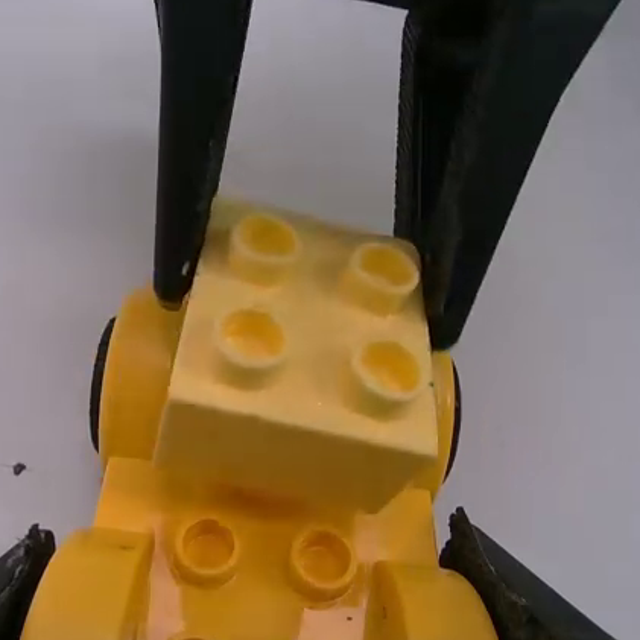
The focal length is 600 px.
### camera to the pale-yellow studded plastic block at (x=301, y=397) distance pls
About 3.0 in from the camera.

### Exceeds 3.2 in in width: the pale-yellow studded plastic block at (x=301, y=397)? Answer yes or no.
no

